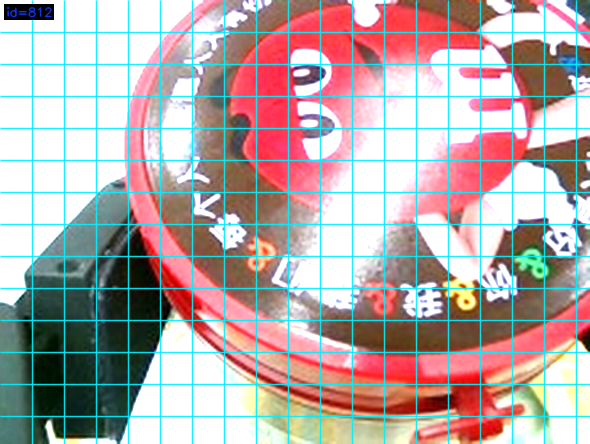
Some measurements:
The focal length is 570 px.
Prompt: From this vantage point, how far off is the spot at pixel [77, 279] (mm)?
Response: 71

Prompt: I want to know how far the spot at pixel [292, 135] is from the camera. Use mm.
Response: 71

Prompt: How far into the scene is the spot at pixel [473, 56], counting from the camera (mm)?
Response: 77

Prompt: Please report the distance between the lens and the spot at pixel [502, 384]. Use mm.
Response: 65

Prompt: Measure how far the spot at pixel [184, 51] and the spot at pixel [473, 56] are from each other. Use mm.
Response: 40

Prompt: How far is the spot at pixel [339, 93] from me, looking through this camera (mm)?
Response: 74

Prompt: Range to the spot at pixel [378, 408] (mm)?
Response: 65

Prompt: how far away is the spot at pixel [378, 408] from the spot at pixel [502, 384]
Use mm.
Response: 14

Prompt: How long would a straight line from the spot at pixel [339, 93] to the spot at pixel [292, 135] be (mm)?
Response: 9

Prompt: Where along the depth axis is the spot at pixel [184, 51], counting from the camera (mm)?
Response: 78

